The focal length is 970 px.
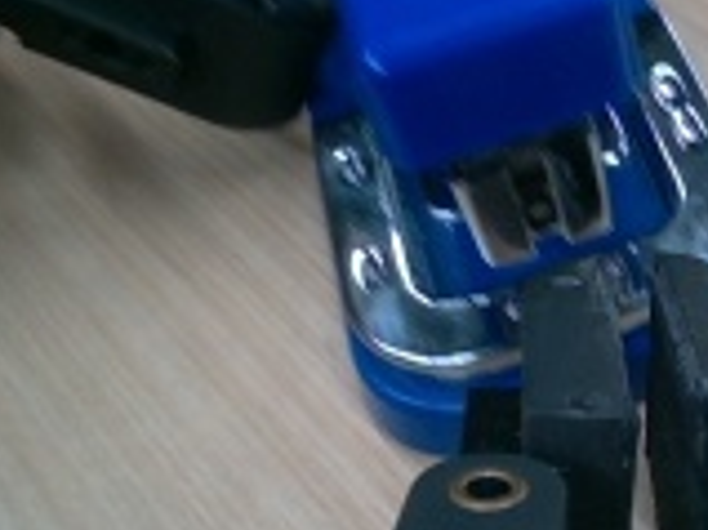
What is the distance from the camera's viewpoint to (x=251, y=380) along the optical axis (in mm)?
143

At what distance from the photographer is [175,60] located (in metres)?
0.14

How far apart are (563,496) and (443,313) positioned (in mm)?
50

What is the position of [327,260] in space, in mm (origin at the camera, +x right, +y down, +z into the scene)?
(-3, -1, 151)

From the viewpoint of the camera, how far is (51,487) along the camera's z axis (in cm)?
14.5

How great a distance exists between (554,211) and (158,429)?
0.07 m

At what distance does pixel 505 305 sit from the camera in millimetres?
108

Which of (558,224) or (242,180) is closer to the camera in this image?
(558,224)

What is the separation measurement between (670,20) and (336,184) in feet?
0.21

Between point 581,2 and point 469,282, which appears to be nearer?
point 581,2

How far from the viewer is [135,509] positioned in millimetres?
138

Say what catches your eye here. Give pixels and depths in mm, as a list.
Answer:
- stapler (487,24): 81 mm

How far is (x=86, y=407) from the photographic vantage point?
0.15 metres

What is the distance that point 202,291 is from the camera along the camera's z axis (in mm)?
155

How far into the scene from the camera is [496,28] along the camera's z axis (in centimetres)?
8.1

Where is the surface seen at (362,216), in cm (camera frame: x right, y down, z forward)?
(0.2, -0.6, 13.2)

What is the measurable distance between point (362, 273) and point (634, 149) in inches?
1.51

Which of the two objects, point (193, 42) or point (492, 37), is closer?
point (492, 37)
